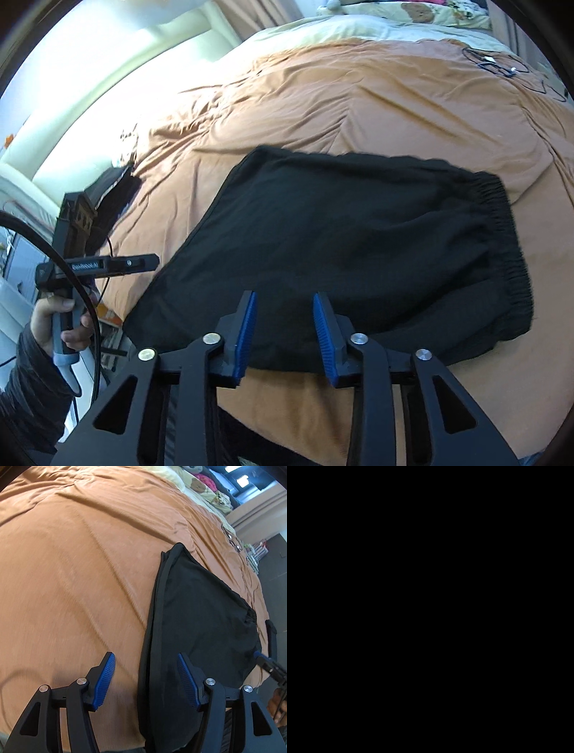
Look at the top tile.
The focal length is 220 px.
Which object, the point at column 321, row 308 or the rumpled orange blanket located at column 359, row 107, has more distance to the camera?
the rumpled orange blanket located at column 359, row 107
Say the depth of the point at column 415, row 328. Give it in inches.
6 inches
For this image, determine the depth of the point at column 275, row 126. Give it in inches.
16 inches
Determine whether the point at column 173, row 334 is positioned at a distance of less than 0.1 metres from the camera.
no
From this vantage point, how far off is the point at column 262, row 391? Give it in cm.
16 centimetres
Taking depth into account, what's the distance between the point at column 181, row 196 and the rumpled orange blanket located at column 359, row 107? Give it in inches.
15 inches
